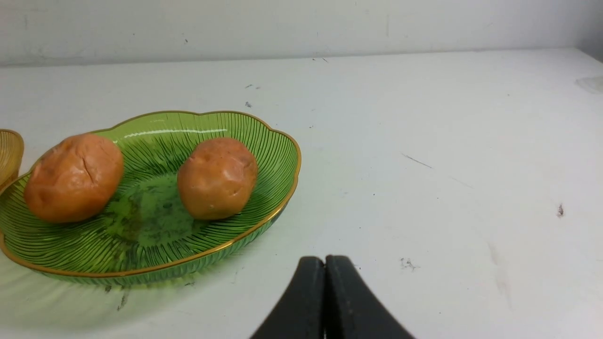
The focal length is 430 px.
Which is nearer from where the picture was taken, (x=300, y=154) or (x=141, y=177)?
(x=300, y=154)

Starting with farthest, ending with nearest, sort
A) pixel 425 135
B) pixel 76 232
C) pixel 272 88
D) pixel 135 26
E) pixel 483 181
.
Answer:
pixel 135 26 > pixel 272 88 > pixel 425 135 > pixel 483 181 > pixel 76 232

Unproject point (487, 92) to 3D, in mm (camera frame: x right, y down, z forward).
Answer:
(244, -117, 593)

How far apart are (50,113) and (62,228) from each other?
293mm

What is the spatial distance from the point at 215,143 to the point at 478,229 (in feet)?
0.766

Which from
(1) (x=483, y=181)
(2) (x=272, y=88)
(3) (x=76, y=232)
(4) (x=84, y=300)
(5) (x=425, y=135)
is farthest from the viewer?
(2) (x=272, y=88)

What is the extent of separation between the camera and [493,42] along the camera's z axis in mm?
748

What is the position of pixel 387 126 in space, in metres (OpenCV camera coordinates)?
(0.094, -0.062, 0.524)

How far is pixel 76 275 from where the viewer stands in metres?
0.277

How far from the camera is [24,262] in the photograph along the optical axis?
282 mm

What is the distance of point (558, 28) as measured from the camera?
2.406ft

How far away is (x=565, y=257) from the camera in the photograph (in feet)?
1.082

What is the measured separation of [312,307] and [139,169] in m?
0.402

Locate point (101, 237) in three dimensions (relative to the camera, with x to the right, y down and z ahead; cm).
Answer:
(-17.6, 5.1, 36.1)

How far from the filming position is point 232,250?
1.025 feet

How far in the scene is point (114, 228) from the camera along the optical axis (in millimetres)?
374

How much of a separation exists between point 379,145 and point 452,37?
366 millimetres

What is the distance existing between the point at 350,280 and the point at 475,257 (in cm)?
26.5

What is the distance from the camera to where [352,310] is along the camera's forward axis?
0.085m

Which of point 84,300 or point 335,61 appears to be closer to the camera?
point 84,300

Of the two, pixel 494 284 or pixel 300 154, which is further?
pixel 300 154

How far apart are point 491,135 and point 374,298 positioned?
0.455m

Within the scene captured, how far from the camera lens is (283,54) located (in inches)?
29.74
